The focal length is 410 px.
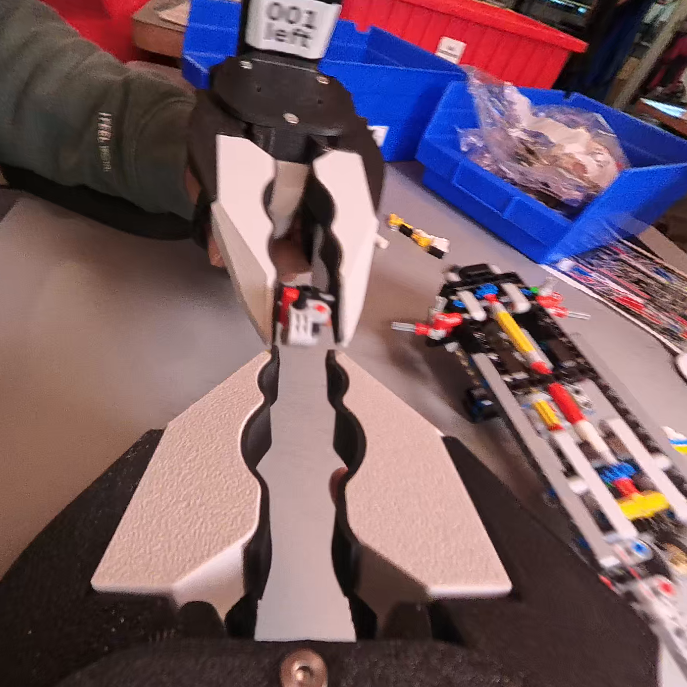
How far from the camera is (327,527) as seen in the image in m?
0.186

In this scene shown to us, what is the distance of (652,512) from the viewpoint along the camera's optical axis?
19.5 cm

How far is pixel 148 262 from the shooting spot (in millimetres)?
295

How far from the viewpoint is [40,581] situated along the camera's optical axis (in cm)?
5.5

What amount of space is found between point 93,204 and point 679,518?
1.341 ft

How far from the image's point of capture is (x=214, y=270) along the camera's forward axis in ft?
1.011

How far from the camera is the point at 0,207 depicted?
297 mm

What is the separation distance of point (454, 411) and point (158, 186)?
0.257 m

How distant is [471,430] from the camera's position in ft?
0.853

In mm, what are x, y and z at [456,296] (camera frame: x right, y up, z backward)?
(69, 27, -272)

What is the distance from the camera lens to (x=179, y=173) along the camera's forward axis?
28.2 cm

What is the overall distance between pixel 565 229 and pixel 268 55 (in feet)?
1.026

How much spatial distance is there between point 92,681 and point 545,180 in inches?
20.66

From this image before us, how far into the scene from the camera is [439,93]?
0.535 m

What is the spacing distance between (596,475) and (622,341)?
239 millimetres

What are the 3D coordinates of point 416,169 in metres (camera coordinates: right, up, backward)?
(0.090, 0.222, -0.580)

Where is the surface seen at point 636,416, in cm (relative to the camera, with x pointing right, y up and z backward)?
(15.1, -4.1, -22.5)
